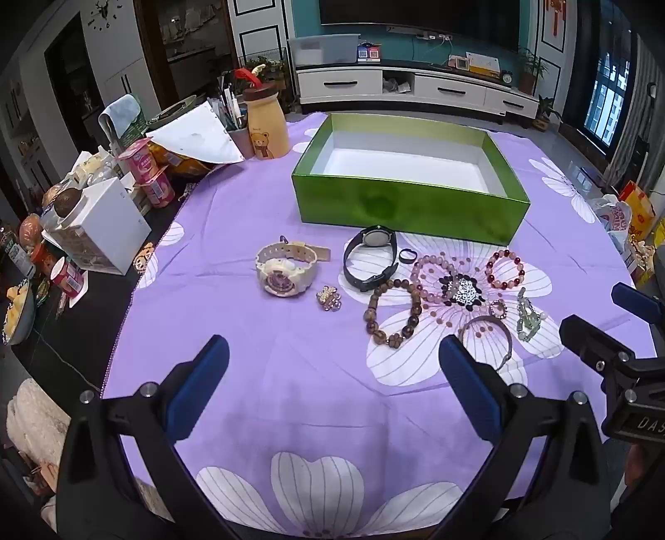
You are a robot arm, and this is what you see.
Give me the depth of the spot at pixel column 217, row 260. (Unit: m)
0.295
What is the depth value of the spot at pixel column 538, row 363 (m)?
0.183
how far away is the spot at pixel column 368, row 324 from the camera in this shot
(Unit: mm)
229
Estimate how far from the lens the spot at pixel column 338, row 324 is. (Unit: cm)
23.6
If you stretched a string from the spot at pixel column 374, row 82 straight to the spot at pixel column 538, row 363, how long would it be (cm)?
189.6
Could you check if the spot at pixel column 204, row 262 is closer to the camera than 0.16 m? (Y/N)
N
